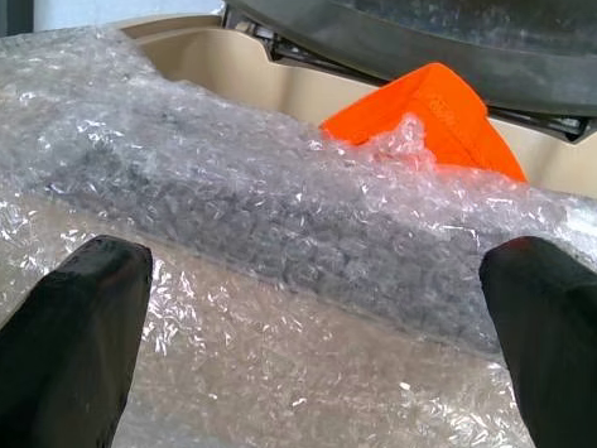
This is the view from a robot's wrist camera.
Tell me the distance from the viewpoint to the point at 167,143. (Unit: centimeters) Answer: Maybe 17.7 centimeters.
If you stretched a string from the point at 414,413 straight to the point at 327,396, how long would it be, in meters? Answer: About 0.026 meters, straight-line.
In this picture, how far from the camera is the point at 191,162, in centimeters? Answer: I'd say 17.1 centimeters.
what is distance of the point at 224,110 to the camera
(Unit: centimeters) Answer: Maybe 20.1 centimeters.
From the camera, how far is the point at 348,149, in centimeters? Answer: 19.1 centimeters, roughly.
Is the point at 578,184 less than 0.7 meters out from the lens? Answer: yes
